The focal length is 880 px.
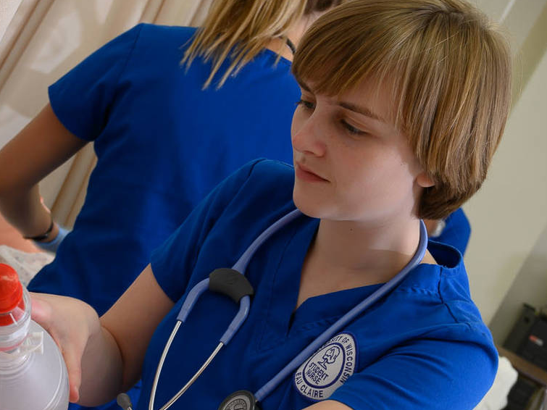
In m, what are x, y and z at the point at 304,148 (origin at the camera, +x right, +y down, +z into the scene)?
(0.04, -0.07, 1.16)

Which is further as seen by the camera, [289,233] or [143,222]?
[143,222]

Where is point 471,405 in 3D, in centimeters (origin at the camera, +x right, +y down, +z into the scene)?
(24, 24, 105)

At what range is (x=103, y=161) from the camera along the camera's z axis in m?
1.68

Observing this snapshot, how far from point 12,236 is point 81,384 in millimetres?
1390

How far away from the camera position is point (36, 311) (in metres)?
1.15

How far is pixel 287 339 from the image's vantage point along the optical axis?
1.19 m

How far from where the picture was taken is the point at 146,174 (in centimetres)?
164

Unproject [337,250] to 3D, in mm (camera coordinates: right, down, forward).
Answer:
(89, 65, 1244)

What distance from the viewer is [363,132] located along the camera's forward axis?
3.74 ft

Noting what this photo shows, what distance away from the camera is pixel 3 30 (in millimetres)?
1456

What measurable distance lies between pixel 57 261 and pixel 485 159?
0.87 meters

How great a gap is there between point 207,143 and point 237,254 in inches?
15.0

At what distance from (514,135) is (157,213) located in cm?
427

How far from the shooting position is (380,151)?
1.13 m

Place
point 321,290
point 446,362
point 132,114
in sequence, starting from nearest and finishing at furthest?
point 446,362, point 321,290, point 132,114

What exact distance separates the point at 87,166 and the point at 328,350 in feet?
6.93

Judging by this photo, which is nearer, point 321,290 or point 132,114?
point 321,290

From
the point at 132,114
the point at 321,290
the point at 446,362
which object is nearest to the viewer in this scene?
the point at 446,362

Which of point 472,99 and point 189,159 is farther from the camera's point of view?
point 189,159

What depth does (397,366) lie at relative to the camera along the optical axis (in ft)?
3.37

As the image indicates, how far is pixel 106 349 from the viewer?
4.27 feet

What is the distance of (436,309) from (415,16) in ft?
1.22
